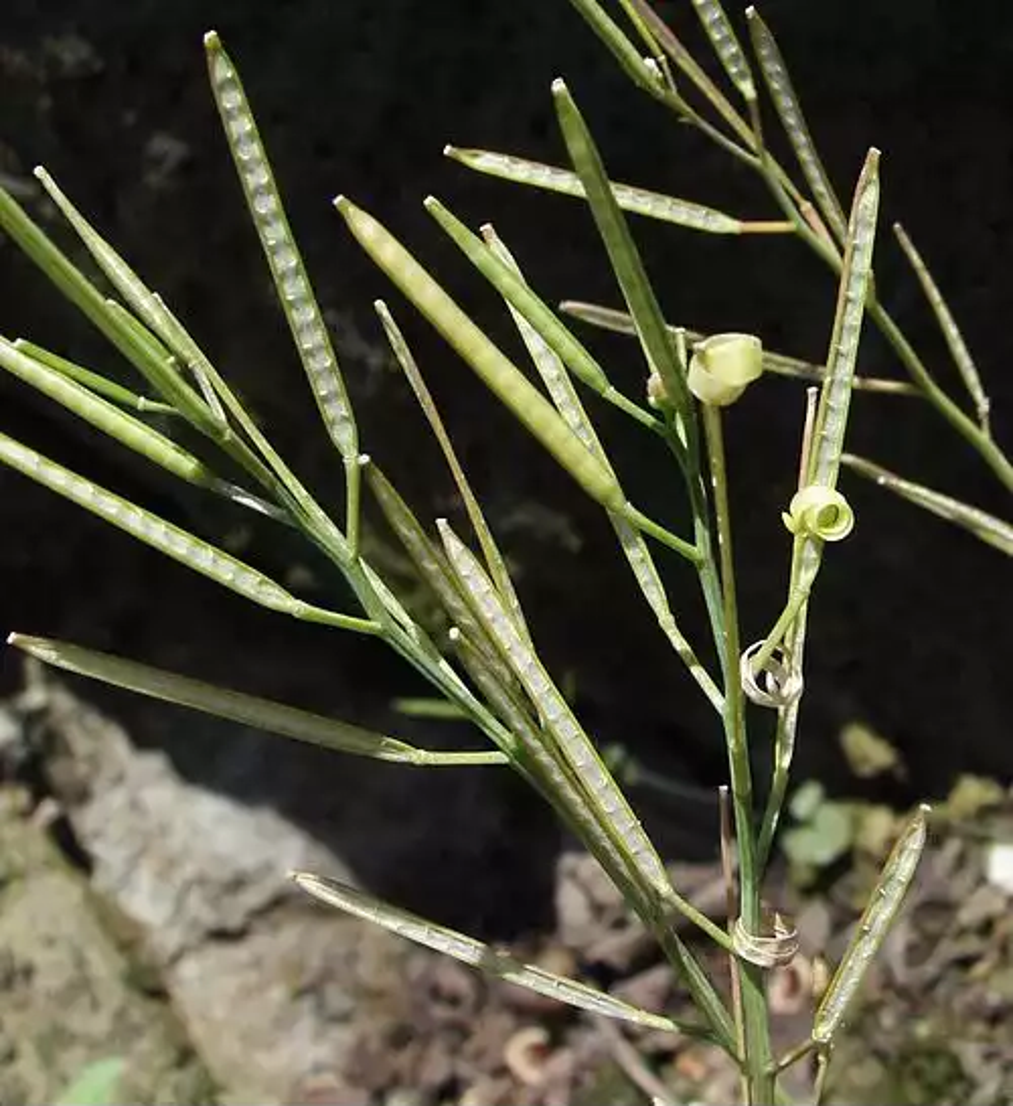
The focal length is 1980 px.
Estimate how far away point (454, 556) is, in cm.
9.7
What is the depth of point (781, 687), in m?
0.10
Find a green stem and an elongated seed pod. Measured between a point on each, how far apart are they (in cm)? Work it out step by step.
Green stem: at (661, 533), depth ~ 9.1 cm
Elongated seed pod: at (592, 442), depth ~ 10.5 cm
Offset across the image ~ 0.6 cm
Depth offset = 10.5 - 9.1 = 1.4 cm
Straight-line distance = sqrt(offset across the image**2 + depth offset**2) = sqrt(0.6**2 + 1.4**2) = 1.5 cm
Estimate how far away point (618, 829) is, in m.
0.10
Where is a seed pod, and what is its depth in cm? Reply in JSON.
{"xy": [485, 359], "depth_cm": 8.4}
